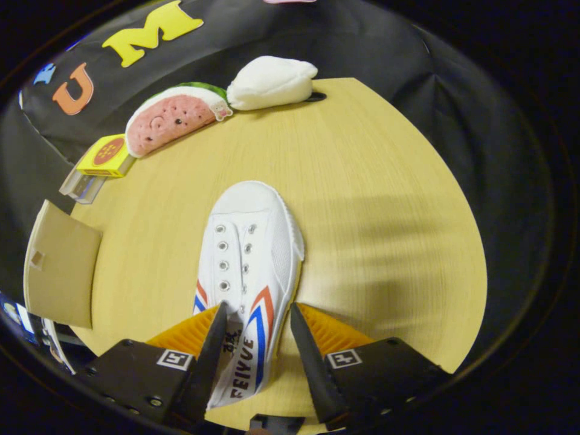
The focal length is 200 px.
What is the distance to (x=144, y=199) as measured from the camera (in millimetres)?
292

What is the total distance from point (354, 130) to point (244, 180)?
184mm

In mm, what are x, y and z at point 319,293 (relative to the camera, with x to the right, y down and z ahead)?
(26, 71, 148)

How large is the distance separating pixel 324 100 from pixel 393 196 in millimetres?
281

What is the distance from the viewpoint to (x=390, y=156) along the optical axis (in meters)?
0.214

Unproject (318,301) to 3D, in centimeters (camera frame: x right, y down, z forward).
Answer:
(2.5, 7.8, 14.4)

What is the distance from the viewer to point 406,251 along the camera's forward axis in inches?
5.84

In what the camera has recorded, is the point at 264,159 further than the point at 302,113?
No

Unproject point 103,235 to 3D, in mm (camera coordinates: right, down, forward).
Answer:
(-411, 45, 278)

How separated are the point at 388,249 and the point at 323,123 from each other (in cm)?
24.1

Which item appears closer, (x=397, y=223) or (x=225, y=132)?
(x=397, y=223)

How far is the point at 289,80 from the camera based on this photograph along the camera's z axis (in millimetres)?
249

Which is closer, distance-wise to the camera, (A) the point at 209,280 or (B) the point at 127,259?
(A) the point at 209,280

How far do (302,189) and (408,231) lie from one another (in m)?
0.124

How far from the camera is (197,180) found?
27.3 cm

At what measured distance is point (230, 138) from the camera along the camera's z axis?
31.7 cm

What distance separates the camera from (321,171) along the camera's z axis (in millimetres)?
224

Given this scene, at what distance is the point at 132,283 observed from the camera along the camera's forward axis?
0.194 metres

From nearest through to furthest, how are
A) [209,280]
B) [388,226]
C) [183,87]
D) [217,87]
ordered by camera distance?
1. [209,280]
2. [388,226]
3. [183,87]
4. [217,87]

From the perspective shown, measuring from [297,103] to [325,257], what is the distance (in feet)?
1.154

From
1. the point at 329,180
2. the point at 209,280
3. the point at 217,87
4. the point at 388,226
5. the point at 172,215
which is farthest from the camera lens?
the point at 217,87

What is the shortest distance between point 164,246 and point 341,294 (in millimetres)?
224

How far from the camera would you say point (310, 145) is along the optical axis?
25.5 cm
